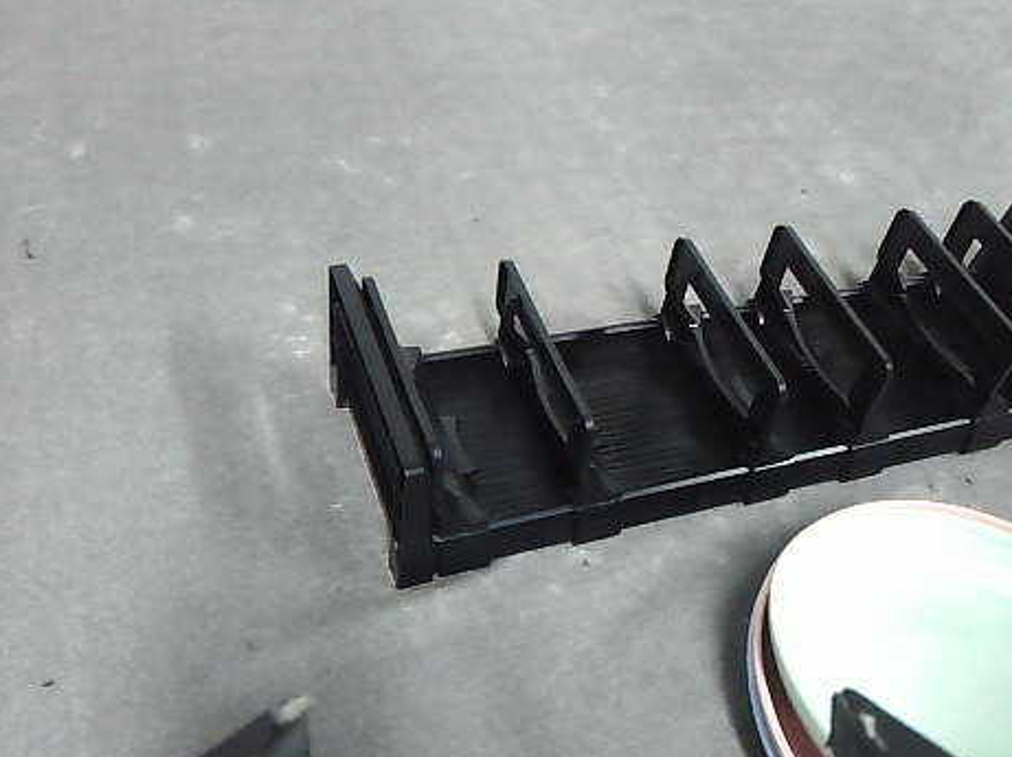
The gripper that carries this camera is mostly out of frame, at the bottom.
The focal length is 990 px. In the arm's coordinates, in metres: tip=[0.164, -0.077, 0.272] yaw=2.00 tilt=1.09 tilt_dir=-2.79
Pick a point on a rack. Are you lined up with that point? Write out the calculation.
Rack: pixel (622, 409)
Going straight down, the gripper lands: below the picture
Offset right in the picture ≈ 0.058 m
Offset up in the picture ≈ 0.301 m
Picture right, in the arm's axes = (cos(yaw), sin(yaw)) = (cos(2.00), sin(2.00)) = (-0.416, 0.909)
Picture up, in the arm's axes = (-sin(yaw), cos(yaw)) = (-0.909, -0.416)
Move = offset right × picture right + offset up × picture up = 0.058 × (-0.416, 0.909) + 0.301 × (-0.909, -0.416) = (-0.298, -0.072) m
Goal = tip + move = (0.164, -0.077) + (-0.298, -0.072) = (-0.134, -0.149) m
Length of the move = √((-0.298)² + (-0.072)²) = 0.307 m
Lined up (within 0.02 m)? 0.307 ≥ 0.02, so no
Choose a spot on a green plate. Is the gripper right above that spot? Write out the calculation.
Green plate: pixel (995, 670)
Going straight down, the gripper lands: below the picture
Offset right in the picture ≈ 0.226 m
Offset up in the picture ≈ 0.177 m
Picture right, in the arm's axes = (cos(yaw), sin(yaw)) = (cos(2.00), sin(2.00)) = (-0.416, 0.909)
Picture up, in the arm's axes = (-sin(yaw), cos(yaw)) = (-0.909, -0.416)
Move = offset right × picture right + offset up × picture up = 0.226 × (-0.416, 0.909) + 0.177 × (-0.909, -0.416) = (-0.255, 0.132) m
Goal = tip + move = (0.164, -0.077) + (-0.255, 0.132) = (-0.091, 0.055) m
Length of the move = √((-0.255)² + 0.132²) = 0.287 m
Lined up (within 0.02 m)? 0.287 ≥ 0.02, so no
